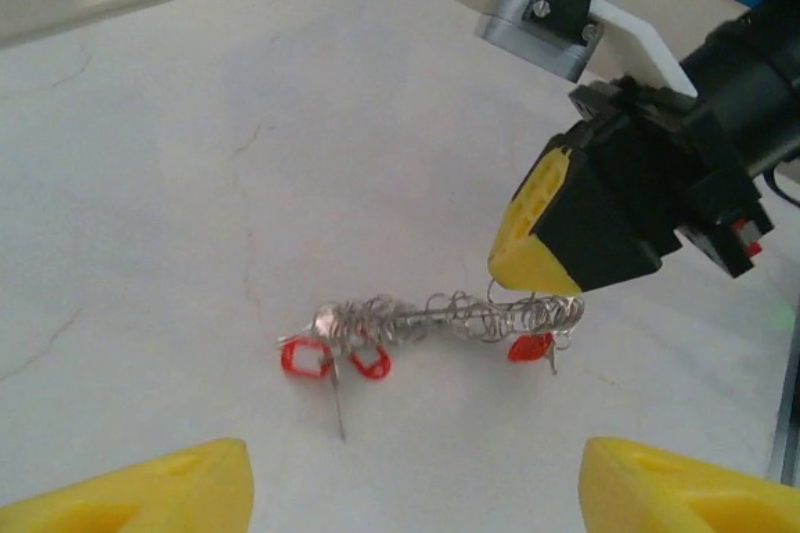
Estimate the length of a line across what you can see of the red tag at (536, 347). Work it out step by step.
Physical span ≈ 3.1 cm
Endpoints: (510, 350), (551, 346)
Apparent span = √((551 − 510)² + (350 − 346)²) = 41 px
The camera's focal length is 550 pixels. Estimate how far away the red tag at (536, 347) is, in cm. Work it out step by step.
Distance = focal length × physical span ÷ apparent span = 550 × 3.1 ÷ 41 = 41.6 cm
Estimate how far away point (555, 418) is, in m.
0.366
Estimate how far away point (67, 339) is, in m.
0.325
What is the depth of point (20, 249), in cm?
35.6
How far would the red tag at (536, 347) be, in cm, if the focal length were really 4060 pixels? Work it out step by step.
Distance = focal length × physical span ÷ apparent span = 4060 × 3.1 ÷ 41 = 307.0 cm
